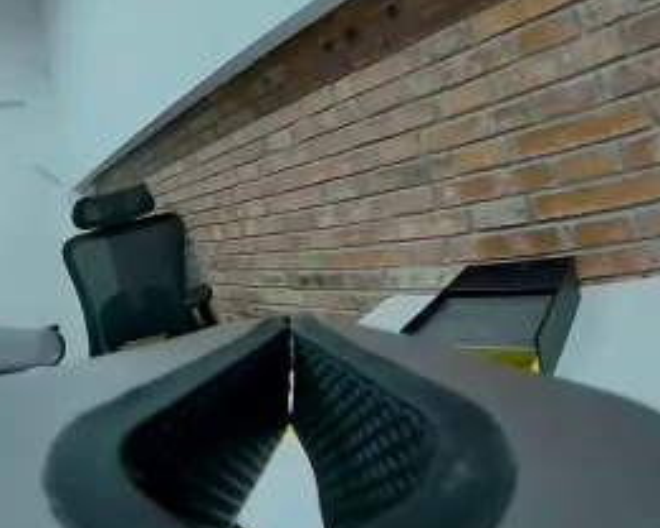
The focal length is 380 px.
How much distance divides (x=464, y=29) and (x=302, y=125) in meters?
0.485

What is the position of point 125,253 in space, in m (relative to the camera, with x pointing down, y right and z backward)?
(-0.003, -0.823, -1.461)

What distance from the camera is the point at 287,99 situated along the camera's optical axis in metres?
0.943

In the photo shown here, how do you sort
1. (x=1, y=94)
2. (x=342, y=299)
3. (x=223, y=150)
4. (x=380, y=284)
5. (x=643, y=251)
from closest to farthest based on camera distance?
(x=643, y=251)
(x=380, y=284)
(x=342, y=299)
(x=223, y=150)
(x=1, y=94)

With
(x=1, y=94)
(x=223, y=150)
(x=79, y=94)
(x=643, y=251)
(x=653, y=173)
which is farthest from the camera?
(x=1, y=94)

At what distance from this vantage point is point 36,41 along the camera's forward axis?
2005mm

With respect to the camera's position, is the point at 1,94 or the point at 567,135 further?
the point at 1,94

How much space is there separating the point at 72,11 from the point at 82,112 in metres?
0.607

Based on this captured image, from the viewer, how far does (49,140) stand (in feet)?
7.200

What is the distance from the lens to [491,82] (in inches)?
24.20

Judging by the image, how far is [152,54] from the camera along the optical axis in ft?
3.502

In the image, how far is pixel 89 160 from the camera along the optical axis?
1.826m

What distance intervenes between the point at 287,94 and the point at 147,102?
613 mm

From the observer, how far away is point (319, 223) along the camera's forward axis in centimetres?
102.8

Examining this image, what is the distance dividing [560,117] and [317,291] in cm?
76.9

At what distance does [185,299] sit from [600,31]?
125.9cm

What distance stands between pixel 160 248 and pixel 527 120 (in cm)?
137.8

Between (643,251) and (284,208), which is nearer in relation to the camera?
(643,251)

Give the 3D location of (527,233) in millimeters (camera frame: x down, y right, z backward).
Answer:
(-40, 368, -690)

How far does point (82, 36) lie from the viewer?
1491 millimetres

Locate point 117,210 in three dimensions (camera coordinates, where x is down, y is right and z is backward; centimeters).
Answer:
(-17.4, -86.3, -143.0)

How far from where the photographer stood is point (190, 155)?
53.22 inches

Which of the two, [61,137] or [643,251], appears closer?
[643,251]
